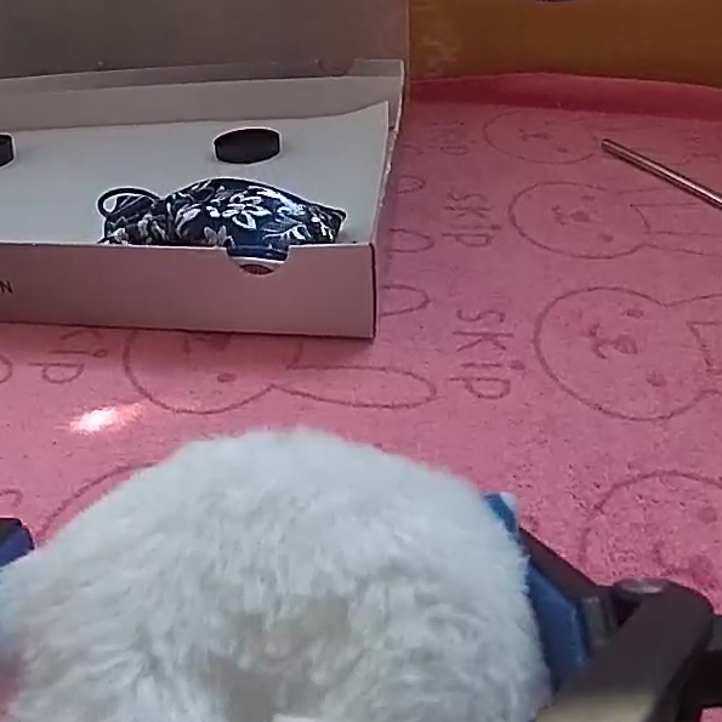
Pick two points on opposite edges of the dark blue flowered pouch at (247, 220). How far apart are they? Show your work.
Real size ≈ 9.6 cm
Endpoints: (99, 200), (343, 234)
Apparent size = √((343 − 99)² + (234 − 200)²) = 246 px
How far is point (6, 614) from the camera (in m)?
0.097
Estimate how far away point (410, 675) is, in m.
0.091
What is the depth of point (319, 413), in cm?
27.0
